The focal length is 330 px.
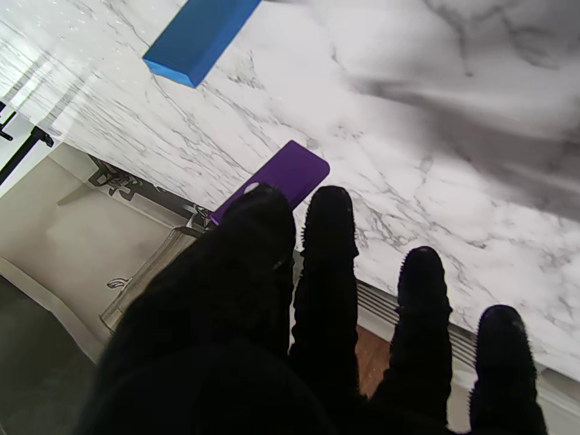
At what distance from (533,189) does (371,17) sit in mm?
96

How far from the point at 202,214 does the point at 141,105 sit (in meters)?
0.445

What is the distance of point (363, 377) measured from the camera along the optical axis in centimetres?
49.1

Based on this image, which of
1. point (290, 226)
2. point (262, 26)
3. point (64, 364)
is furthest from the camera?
point (64, 364)

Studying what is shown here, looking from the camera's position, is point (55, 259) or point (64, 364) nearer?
point (64, 364)

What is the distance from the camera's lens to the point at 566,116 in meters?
0.095

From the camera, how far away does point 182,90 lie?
0.237 meters

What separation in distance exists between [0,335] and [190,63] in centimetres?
93.5

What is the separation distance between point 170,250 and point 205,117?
531 mm

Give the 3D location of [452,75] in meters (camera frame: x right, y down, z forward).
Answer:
(0.054, -0.047, 0.107)

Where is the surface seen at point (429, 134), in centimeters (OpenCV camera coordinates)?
(5.9, -3.5, 13.7)

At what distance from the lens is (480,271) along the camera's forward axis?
0.754 feet

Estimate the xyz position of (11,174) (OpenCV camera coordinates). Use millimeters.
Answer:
(-667, -101, 855)

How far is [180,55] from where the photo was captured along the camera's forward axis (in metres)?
0.118

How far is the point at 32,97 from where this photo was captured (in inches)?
21.36

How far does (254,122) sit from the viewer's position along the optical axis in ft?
0.733

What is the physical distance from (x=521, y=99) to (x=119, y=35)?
0.730ft

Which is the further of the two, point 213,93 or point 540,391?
point 540,391

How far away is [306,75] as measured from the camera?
5.86 inches

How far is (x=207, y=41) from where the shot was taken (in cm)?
11.8

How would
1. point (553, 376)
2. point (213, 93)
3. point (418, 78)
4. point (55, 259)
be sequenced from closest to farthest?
1. point (418, 78)
2. point (213, 93)
3. point (553, 376)
4. point (55, 259)

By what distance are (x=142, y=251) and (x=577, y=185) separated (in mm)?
776

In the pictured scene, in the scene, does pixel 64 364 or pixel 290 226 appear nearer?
pixel 290 226
